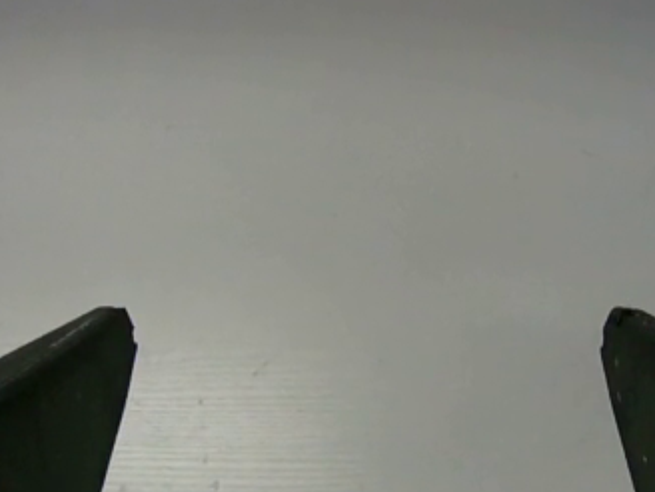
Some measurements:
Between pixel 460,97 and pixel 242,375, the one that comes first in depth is pixel 242,375.
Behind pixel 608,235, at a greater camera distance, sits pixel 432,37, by 4.3 in.
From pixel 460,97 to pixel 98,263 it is 11.0 in.
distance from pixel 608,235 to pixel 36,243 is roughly 15.0 in
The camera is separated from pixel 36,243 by 21.5 in.
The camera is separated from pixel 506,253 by 19.5 in.
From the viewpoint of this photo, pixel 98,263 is 20.9 in away.
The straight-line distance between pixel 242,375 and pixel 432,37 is 11.8 in.
